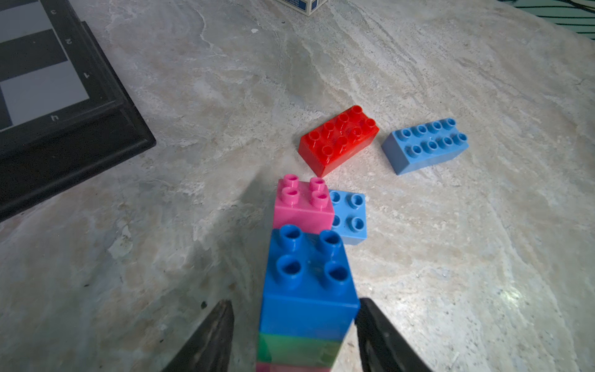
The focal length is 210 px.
closest between point (x=217, y=104) and point (x=71, y=236):
point (x=71, y=236)
point (x=248, y=141) z-depth:
18.3 cm
point (x=494, y=197) observed depth:
18.3 cm
measured depth of point (x=83, y=81):
14.3 cm
straight-line distance point (x=83, y=81) to point (x=494, y=197):
33.3 cm
point (x=248, y=141) / point (x=66, y=136) distance:
11.7 cm
